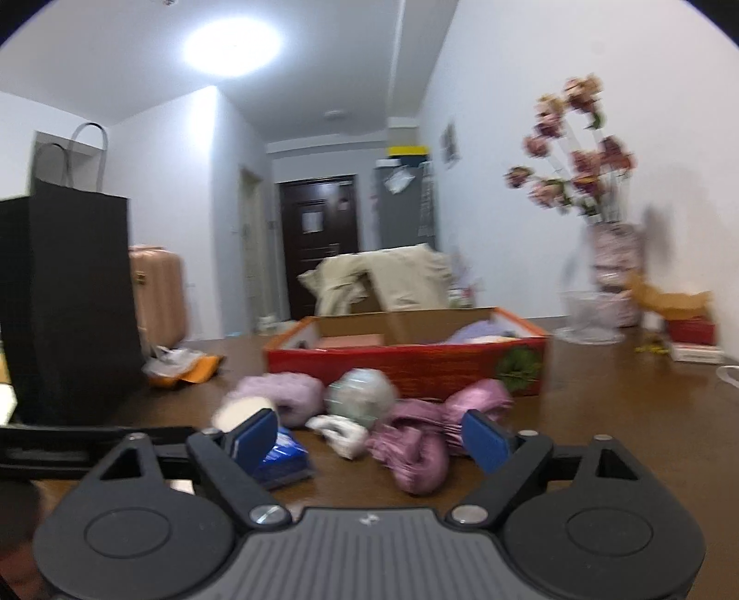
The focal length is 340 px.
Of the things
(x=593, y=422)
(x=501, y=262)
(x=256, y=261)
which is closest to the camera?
(x=593, y=422)

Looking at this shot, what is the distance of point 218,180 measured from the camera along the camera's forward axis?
2.683 m

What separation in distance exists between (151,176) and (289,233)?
239.0cm

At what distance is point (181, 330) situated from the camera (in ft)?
2.327

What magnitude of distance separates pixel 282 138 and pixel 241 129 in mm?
1018

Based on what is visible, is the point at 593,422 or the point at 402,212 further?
the point at 402,212

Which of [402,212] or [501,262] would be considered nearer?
[501,262]

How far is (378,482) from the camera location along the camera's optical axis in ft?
0.810

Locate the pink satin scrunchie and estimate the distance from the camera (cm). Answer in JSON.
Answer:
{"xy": [416, 443], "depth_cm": 23.5}

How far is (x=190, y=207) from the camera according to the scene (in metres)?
2.561

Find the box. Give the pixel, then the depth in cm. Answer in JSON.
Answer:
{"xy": [407, 365], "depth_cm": 36.9}

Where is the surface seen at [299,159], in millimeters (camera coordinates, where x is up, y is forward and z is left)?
(2484, 4418, 1044)

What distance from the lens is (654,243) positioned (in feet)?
1.869

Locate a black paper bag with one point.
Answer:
(65, 300)

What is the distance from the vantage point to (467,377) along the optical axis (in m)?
0.368

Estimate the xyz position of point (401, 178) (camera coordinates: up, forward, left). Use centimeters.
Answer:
(144.5, 299.2, -27.4)

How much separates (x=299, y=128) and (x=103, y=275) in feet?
14.147

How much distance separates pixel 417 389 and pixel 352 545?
33.6cm

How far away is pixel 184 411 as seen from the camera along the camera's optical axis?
1.273 feet

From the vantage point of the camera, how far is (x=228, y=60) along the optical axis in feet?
6.504
